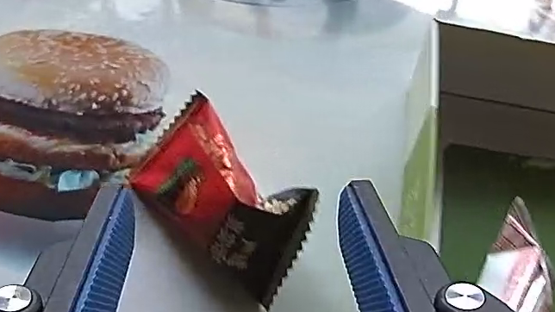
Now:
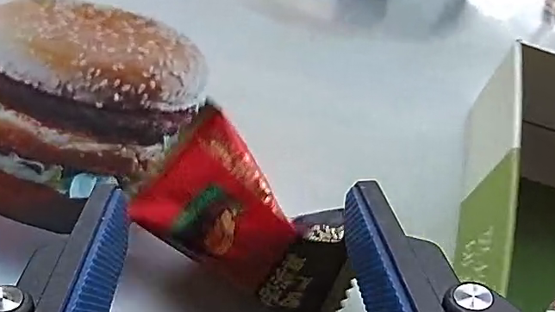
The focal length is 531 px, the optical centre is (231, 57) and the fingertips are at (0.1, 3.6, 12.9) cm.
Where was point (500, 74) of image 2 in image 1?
[424, 51]
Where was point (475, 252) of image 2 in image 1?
[410, 204]
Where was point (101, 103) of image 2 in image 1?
[81, 112]
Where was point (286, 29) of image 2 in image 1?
[244, 38]
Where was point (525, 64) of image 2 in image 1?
[441, 38]
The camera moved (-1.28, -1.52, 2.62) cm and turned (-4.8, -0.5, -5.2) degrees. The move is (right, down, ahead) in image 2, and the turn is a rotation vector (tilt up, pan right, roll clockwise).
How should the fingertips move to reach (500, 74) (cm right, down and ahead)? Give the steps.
Same point in image 1: (424, 51)
Lens distortion: too large to triangulate
Depth by eye ≈ 14.4 cm
Right of the camera ≈ 8.0 cm
Down from the camera ≈ 0.5 cm
Offset = (right, down, depth) - fingertips = (8.0, 0.5, 14.4) - (0.1, 3.6, 12.9) = (7.9, -3.1, 1.5) cm
Between the fingers? no
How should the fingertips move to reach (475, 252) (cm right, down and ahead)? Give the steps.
Same point in image 1: (410, 204)
Lens distortion: too large to triangulate
Depth by eye ≈ 12.0 cm
Right of the camera ≈ 6.3 cm
Down from the camera ≈ 5.0 cm
Offset = (right, down, depth) - fingertips = (6.3, 5.0, 12.0) - (0.1, 3.6, 12.9) = (6.2, 1.4, -0.9) cm
Between the fingers? no
